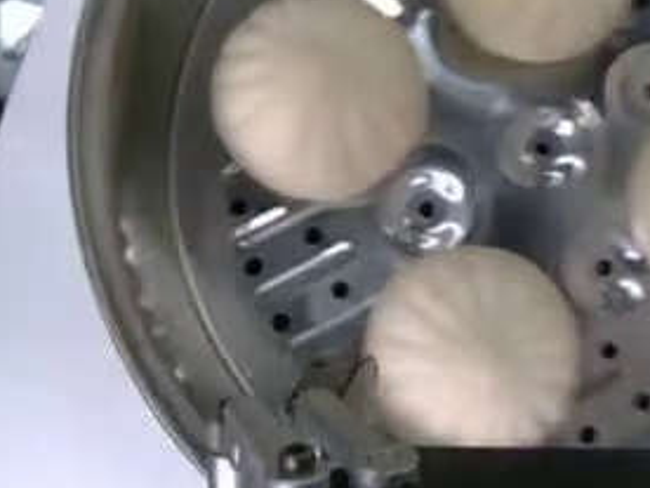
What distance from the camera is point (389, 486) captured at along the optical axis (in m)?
0.150

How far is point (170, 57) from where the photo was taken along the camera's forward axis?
0.294 metres

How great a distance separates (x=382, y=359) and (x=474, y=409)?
35mm

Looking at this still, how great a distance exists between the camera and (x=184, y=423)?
223mm

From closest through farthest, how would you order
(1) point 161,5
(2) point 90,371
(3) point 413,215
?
(1) point 161,5
(3) point 413,215
(2) point 90,371

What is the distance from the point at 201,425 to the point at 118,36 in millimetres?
118

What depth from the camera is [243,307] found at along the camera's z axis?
302 mm

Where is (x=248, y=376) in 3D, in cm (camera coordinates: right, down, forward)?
(-2.6, 4.7, 29.7)

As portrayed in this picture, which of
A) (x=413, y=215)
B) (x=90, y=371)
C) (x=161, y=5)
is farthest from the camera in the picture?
(x=90, y=371)

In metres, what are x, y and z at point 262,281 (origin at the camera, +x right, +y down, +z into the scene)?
(-0.022, 0.014, 0.303)

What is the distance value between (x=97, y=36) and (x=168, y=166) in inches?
2.49

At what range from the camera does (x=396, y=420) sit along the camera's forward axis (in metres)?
0.258

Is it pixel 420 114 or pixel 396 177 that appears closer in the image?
pixel 420 114

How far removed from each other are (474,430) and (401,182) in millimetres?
100

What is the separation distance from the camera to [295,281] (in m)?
0.302

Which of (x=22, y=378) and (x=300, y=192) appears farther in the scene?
(x=22, y=378)

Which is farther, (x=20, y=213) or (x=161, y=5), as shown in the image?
(x=20, y=213)

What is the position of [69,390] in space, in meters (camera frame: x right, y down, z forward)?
(-0.135, 0.079, 0.469)

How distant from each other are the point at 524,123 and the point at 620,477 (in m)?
0.172

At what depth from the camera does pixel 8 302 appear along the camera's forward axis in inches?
18.96

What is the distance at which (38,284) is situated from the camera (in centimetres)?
48.0

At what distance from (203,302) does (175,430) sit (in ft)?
0.278

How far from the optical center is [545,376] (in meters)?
0.247
